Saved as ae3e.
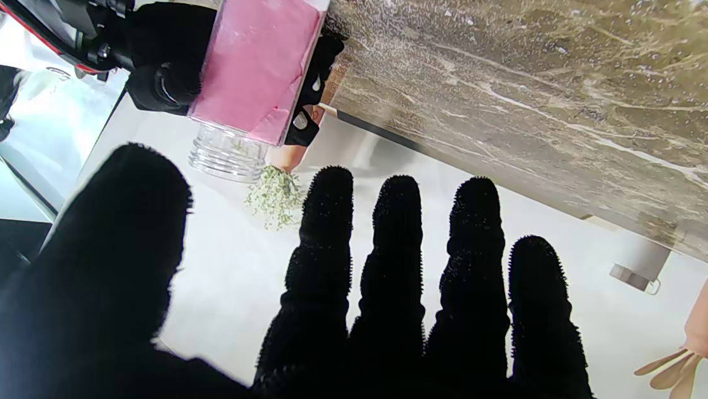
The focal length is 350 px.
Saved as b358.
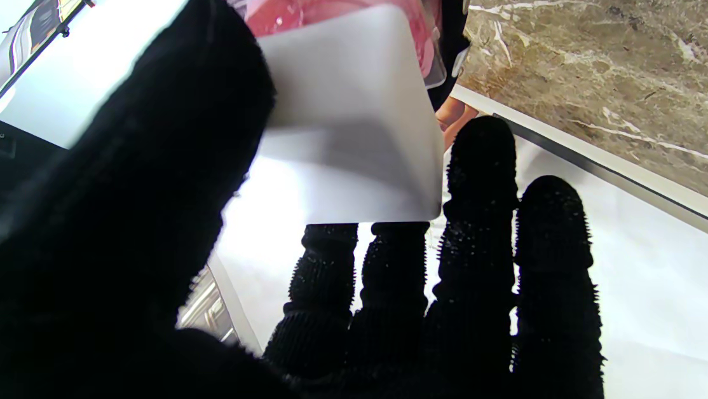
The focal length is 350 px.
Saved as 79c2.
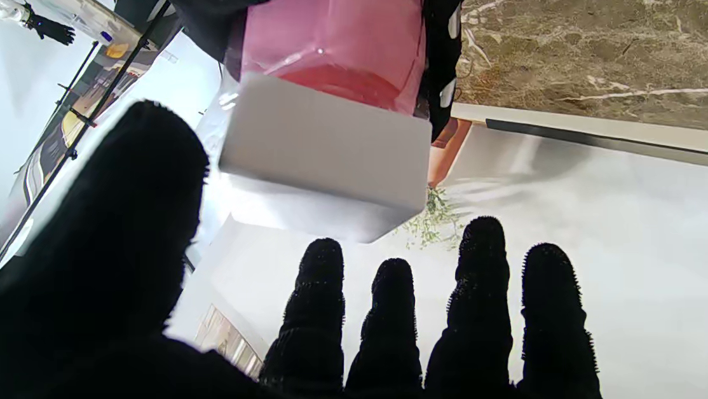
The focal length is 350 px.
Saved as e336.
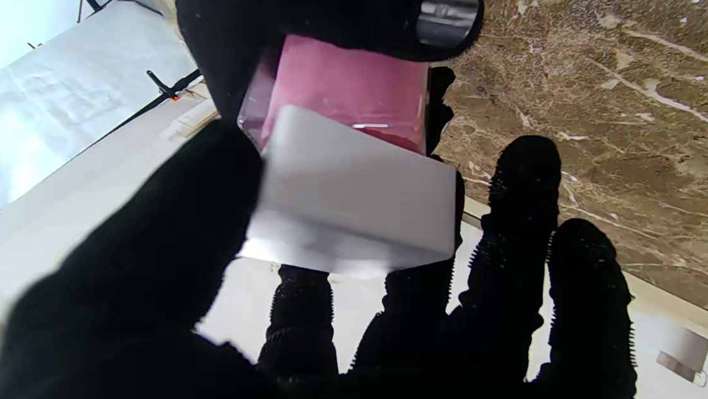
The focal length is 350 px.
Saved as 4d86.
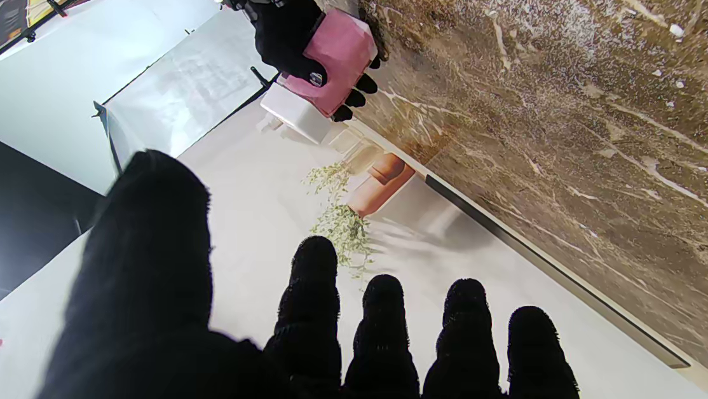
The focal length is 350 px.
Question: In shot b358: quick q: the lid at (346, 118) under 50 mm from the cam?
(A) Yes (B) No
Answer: (B) No

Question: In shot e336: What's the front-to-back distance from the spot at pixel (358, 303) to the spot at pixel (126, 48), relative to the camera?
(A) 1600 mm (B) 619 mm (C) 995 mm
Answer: (A) 1600 mm

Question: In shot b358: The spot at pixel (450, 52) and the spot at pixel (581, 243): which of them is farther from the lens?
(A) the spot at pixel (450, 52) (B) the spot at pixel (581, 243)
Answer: (A) the spot at pixel (450, 52)

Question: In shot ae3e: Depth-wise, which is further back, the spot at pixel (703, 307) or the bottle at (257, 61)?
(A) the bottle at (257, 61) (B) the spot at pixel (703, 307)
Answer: (B) the spot at pixel (703, 307)

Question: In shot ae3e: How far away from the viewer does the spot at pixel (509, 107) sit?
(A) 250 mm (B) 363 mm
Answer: (A) 250 mm

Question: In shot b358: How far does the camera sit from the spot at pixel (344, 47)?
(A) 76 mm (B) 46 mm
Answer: (A) 76 mm

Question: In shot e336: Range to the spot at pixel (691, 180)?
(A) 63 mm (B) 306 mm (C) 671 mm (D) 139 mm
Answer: (B) 306 mm

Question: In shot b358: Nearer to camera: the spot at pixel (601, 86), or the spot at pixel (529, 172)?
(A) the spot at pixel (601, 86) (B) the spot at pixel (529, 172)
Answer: (A) the spot at pixel (601, 86)

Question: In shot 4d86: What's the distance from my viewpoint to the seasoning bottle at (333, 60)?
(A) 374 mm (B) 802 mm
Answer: (A) 374 mm

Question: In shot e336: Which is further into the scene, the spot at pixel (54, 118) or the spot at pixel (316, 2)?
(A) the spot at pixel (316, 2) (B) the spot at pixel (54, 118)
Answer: (B) the spot at pixel (54, 118)

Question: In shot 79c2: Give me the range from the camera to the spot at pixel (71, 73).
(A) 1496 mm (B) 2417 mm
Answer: (B) 2417 mm

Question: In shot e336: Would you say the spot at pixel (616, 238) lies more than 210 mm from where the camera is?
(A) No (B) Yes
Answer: (B) Yes

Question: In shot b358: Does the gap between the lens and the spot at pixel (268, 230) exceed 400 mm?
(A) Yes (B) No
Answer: (A) Yes

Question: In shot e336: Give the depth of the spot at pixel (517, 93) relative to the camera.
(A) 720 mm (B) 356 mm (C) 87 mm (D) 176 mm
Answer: (B) 356 mm

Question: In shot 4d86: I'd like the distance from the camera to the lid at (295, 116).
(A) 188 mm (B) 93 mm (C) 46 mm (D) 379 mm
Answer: (D) 379 mm

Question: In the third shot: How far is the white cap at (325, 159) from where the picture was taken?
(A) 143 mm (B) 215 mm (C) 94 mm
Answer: (C) 94 mm

